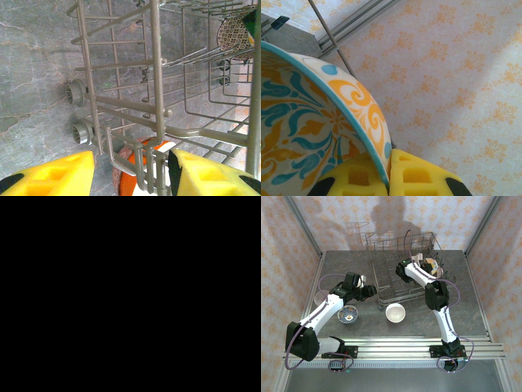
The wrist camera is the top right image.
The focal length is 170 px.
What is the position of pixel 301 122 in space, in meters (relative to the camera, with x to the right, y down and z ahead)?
(-0.071, 0.020, 0.137)

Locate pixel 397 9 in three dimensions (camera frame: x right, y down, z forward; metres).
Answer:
(0.018, -0.250, 0.482)

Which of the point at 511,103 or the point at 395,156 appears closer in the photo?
the point at 395,156

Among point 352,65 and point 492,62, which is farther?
point 352,65

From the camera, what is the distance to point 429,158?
47.5 centimetres

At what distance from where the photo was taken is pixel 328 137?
139 millimetres

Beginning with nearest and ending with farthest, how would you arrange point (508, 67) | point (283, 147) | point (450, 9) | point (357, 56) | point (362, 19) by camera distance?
point (283, 147), point (508, 67), point (450, 9), point (362, 19), point (357, 56)

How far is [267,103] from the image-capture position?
121 millimetres

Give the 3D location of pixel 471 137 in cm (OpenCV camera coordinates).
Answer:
(20.3, 9.9, 44.1)

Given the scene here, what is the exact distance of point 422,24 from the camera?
464 mm

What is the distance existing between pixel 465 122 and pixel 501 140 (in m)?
0.091

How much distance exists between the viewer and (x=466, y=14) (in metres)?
0.431

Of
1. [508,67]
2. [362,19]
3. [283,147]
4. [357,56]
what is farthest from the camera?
[357,56]

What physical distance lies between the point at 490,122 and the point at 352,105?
44.9 centimetres

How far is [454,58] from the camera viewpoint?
445mm

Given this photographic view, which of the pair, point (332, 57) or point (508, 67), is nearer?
point (508, 67)

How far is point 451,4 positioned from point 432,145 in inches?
14.68

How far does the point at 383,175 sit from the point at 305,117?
9.9cm

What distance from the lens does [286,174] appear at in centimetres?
13.1

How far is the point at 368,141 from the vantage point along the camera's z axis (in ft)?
0.200

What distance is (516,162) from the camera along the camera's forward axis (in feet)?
1.362

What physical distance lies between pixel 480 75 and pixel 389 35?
0.267 meters

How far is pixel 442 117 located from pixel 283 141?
393mm
